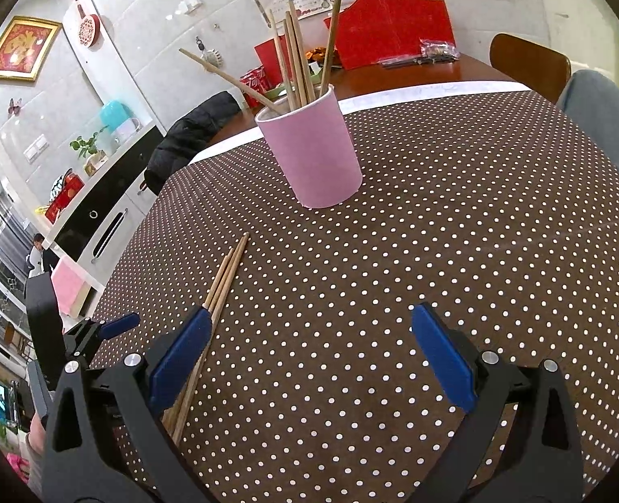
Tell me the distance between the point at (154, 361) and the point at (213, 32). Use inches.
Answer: 49.0 inches.
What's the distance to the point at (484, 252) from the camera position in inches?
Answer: 6.4 inches.
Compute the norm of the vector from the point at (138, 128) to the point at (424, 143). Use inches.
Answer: 61.1 inches.
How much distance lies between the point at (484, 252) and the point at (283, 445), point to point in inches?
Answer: 8.1 inches.
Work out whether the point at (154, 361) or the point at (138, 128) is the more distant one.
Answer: The point at (138, 128).
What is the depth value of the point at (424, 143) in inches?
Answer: 10.5 inches.
